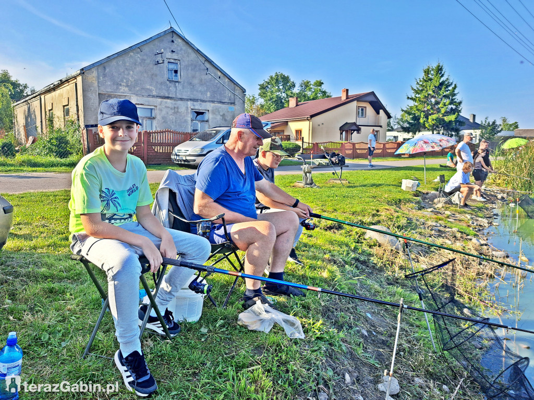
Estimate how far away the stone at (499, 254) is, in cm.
613.7
